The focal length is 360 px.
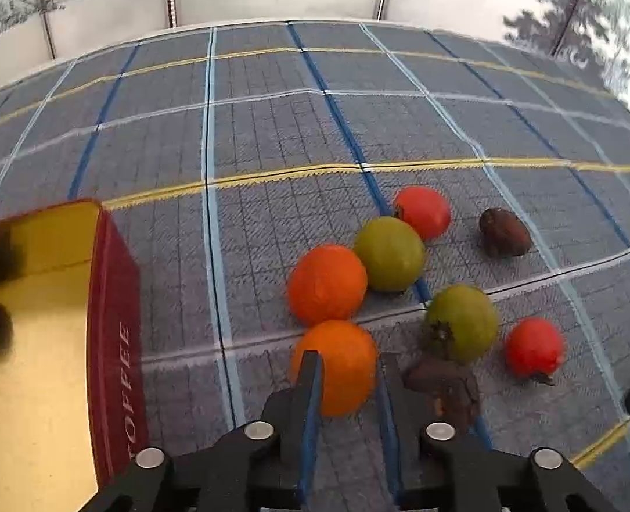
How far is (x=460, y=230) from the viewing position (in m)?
0.208

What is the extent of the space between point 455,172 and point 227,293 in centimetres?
18.0

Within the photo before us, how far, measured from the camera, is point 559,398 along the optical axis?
0.144m

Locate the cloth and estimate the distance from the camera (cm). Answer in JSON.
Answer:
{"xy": [258, 120], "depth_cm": 26.3}

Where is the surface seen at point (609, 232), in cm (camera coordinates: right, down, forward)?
(24.5, -2.2, 22.4)

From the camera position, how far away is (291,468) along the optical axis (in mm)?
65

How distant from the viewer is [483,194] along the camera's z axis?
23.1 centimetres

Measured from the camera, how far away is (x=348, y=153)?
0.800 ft

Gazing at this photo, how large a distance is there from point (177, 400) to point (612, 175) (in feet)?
1.416

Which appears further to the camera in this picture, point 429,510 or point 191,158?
point 191,158

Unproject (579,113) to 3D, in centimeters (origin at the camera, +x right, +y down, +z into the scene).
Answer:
(36.1, -20.5, 36.6)

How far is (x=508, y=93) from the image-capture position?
34.9 centimetres

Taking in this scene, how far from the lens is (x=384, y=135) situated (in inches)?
10.26

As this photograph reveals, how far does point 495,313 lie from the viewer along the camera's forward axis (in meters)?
0.143

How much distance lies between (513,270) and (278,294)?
140 mm

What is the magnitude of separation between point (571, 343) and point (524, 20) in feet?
2.963

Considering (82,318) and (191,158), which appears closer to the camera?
(82,318)

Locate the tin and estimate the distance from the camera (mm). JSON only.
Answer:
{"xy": [115, 318], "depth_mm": 129}

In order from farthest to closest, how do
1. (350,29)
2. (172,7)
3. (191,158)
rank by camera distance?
(172,7) → (350,29) → (191,158)
